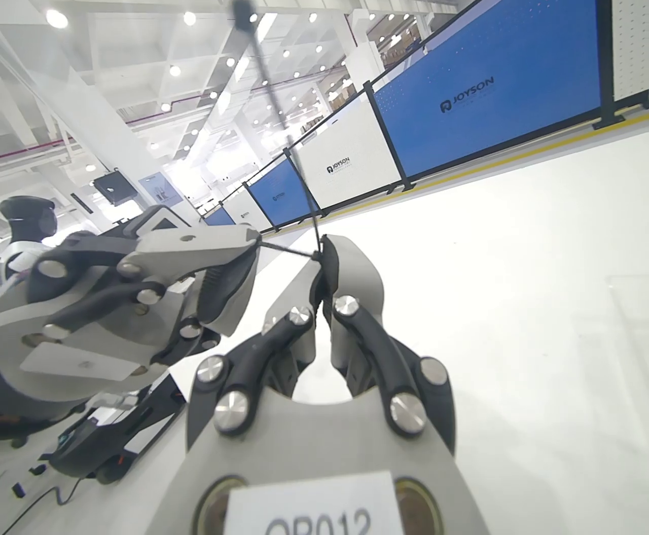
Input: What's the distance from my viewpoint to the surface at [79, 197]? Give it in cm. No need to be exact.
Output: About 499 cm.
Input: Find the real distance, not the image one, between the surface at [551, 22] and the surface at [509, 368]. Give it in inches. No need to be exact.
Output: That's roughly 93 in.
